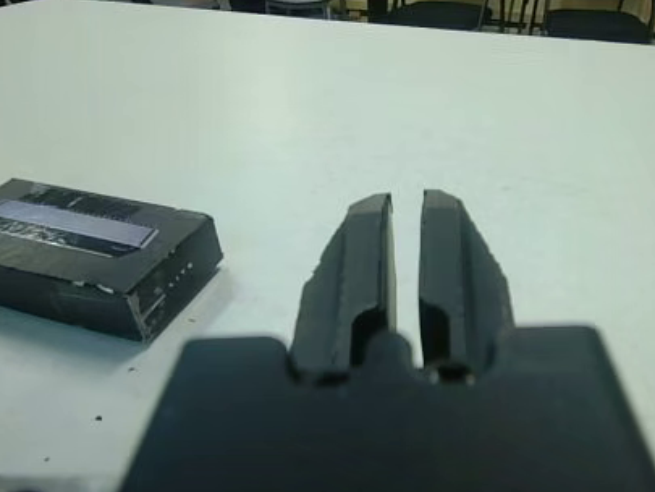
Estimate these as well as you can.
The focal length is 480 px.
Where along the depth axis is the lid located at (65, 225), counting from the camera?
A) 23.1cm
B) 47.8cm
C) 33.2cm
A
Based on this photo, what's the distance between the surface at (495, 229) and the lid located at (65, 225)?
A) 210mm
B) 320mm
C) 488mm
A
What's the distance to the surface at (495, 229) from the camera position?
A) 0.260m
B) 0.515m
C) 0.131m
A
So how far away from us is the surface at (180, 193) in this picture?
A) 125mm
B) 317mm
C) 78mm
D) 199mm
B
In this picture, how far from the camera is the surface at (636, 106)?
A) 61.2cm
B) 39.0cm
B
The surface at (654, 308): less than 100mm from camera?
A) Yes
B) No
B
